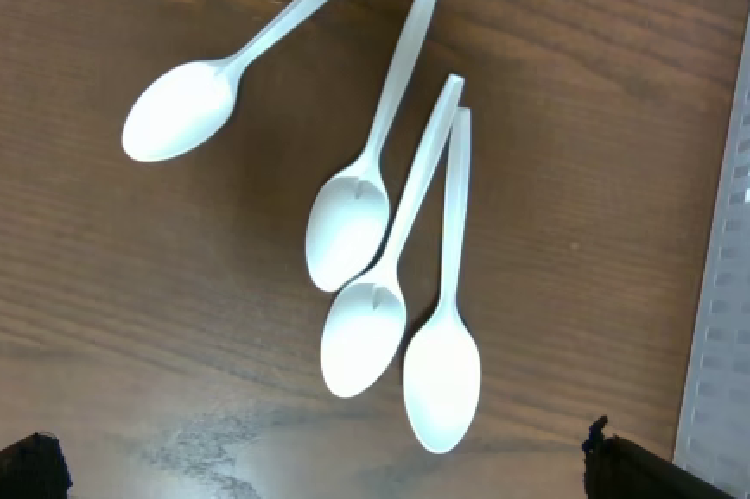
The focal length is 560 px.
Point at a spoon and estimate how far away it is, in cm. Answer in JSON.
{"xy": [363, 327], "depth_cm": 27.3}
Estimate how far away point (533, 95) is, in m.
0.287
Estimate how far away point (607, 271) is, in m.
0.286
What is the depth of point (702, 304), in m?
0.285
